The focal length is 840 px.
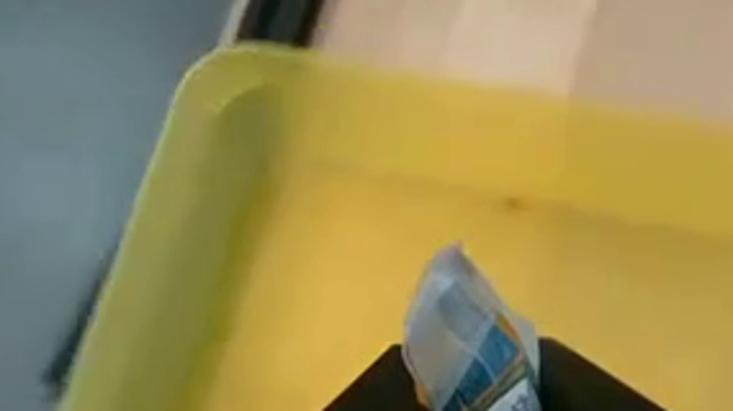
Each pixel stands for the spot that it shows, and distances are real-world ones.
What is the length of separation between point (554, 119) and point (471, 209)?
2.50 inches

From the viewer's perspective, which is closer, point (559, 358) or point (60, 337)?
point (559, 358)

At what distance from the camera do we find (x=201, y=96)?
23.9 centimetres

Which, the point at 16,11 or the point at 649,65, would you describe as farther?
the point at 16,11

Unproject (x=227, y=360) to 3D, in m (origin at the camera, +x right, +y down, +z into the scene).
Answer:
(-0.046, 0.052, 0.276)

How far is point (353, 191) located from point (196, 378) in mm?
81

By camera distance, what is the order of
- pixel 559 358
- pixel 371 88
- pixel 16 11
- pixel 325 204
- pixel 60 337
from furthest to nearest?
pixel 16 11
pixel 60 337
pixel 325 204
pixel 371 88
pixel 559 358

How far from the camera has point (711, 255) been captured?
0.249 meters

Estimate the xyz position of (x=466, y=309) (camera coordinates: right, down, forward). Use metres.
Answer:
(0.012, 0.013, 0.099)

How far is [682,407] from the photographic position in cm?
23.8

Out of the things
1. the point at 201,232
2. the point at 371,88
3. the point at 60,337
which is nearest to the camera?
the point at 371,88

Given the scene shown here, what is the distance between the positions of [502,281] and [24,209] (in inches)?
49.04

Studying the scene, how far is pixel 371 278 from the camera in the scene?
0.275 m

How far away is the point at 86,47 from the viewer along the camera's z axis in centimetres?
143.2

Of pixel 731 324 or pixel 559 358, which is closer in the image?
pixel 559 358

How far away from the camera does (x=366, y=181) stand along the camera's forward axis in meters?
0.285

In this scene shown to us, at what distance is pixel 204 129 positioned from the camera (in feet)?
0.782

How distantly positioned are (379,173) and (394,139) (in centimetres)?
2.7

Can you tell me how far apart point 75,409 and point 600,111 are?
0.155 meters

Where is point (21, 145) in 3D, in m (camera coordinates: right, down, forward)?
(-0.569, -0.099, 1.402)

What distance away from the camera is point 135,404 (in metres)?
0.234

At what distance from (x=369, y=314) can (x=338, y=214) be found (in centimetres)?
3.7

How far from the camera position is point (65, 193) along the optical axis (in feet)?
4.425
